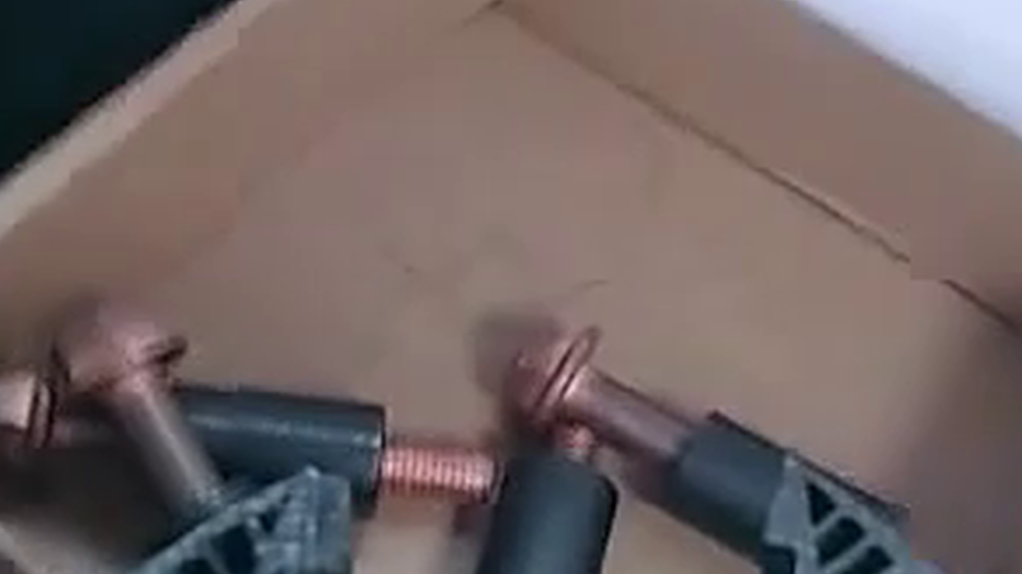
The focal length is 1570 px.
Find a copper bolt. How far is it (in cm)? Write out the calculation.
Position in the image: (558, 386)
Endpoints: (530, 348), (652, 464)
Size in the image = √((652 - 530)² + (464 - 348)²) = 168 px
Actual size ≈ 2.8 cm
Depth = focal length × actual size / size in the image = 1570 × 2.8 / 168 = 26.2 cm
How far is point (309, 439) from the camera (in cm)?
24.2
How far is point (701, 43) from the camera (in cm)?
28.5
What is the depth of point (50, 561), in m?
0.239
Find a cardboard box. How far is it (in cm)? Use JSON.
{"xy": [498, 103], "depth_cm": 30.0}
